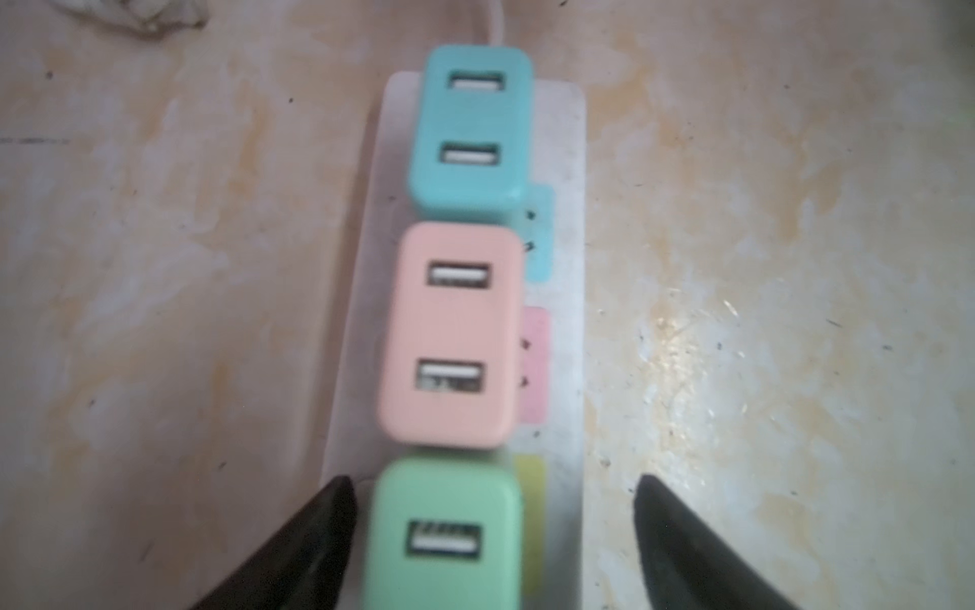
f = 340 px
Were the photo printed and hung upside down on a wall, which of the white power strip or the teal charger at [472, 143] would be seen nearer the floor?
the teal charger
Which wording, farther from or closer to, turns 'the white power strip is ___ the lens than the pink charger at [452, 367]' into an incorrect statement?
closer to
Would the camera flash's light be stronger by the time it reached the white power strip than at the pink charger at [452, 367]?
no
